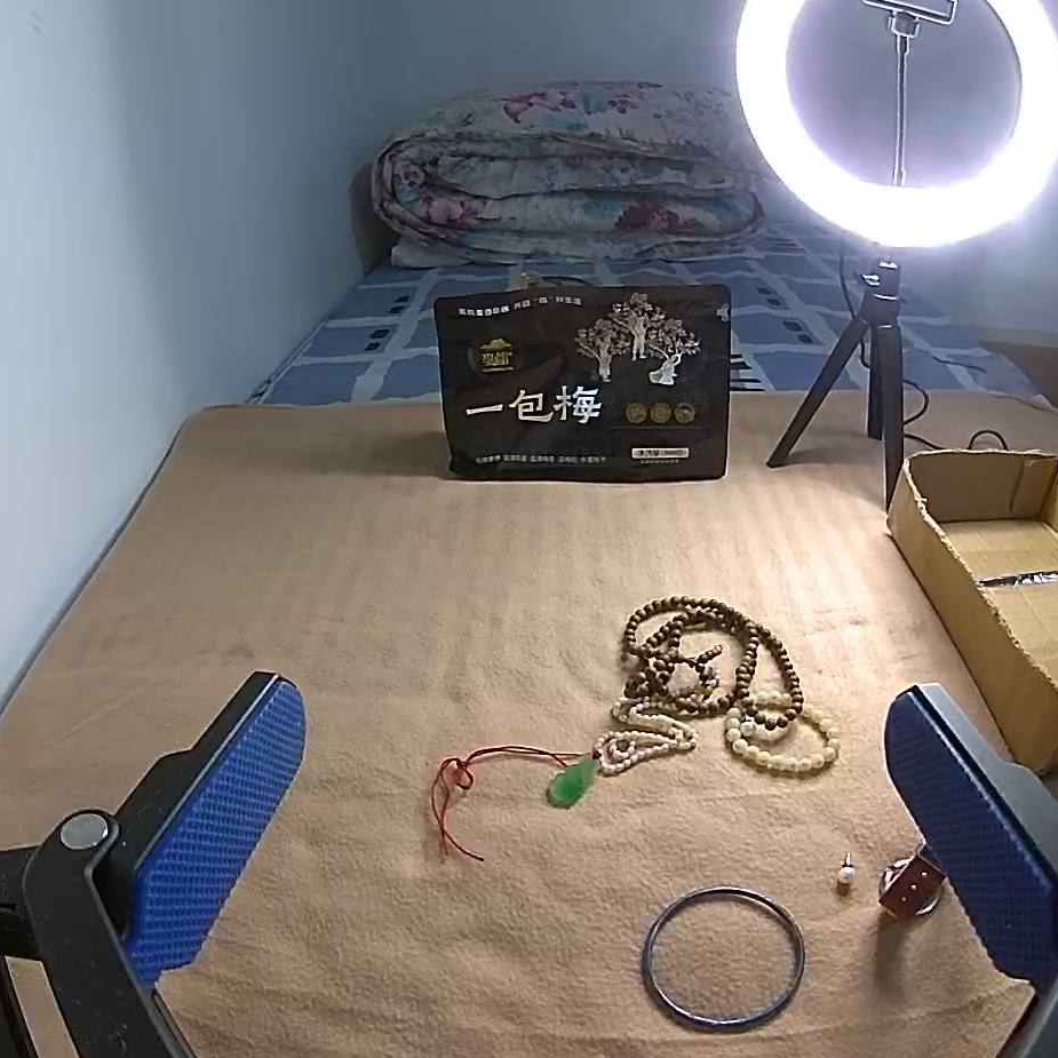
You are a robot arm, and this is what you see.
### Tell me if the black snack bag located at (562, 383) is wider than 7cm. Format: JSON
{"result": true}

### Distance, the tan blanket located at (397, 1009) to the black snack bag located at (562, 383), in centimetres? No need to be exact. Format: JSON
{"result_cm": 46}

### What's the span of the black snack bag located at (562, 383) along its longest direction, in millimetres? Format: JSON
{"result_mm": 234}

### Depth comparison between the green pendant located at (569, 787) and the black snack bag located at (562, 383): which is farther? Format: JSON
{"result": "black snack bag"}

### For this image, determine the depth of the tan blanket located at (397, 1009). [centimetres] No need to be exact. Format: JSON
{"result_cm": 23}

